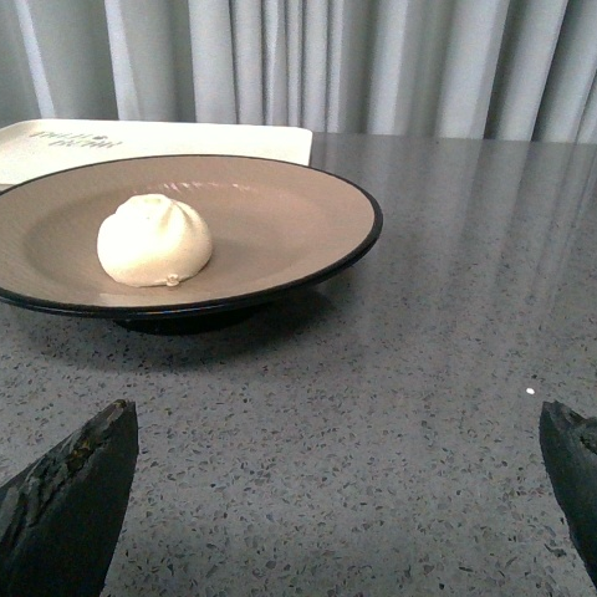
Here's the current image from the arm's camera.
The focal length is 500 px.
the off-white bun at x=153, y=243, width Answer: 5.6 centimeters
